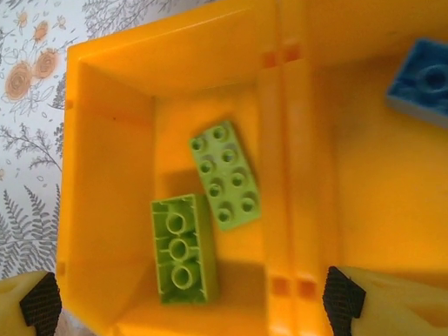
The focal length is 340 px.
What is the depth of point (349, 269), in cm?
8.5
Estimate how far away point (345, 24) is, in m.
0.15
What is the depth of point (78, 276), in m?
0.18
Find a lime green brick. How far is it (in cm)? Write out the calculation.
Position in the image: (223, 166)
Opposite edges: (208, 129), (243, 223)
Apparent size = √((243 - 208)² + (223 - 129)²) = 100 px
Actual size ≈ 6.3 cm
Depth = focal length × actual size / apparent size = 340 × 6.3 / 100 = 21.4 cm
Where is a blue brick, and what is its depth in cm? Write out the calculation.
Position in the image: (425, 90)
Opposite edges: (423, 119), (447, 45)
Apparent size = √((447 - 423)² + (119 - 45)²) = 78 px
Actual size ≈ 3.5 cm
Depth = focal length × actual size / apparent size = 340 × 3.5 / 78 = 15.3 cm
